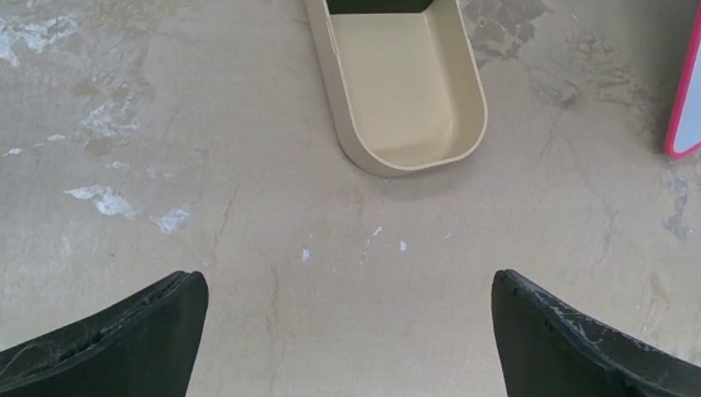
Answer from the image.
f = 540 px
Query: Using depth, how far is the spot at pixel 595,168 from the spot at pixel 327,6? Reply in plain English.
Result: 26.1 centimeters
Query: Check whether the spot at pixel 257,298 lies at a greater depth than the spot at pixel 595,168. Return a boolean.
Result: false
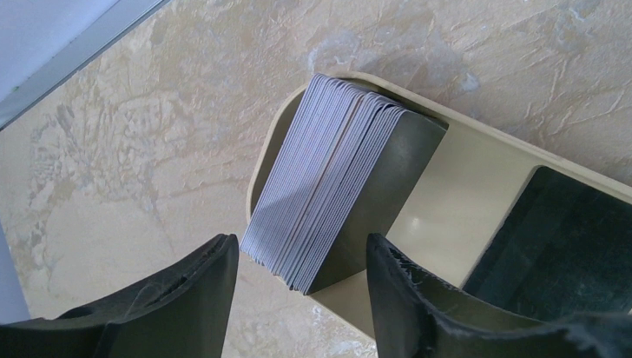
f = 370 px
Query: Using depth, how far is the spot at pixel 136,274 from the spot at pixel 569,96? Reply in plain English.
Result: 30.1 centimeters
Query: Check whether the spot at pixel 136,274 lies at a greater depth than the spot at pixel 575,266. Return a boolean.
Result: true
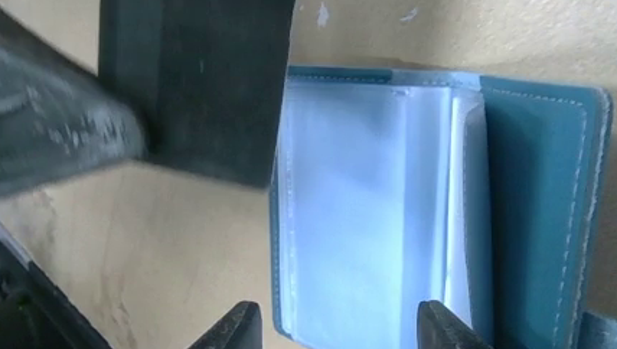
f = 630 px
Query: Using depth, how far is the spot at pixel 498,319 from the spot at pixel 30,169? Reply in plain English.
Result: 13.3 centimeters
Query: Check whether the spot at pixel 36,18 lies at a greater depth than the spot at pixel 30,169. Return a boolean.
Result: true
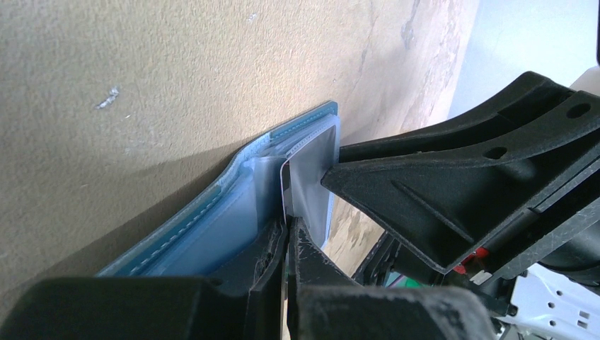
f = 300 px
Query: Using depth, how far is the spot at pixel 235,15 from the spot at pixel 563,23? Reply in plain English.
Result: 57.8 centimeters
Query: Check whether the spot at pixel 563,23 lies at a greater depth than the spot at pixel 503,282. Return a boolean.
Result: true
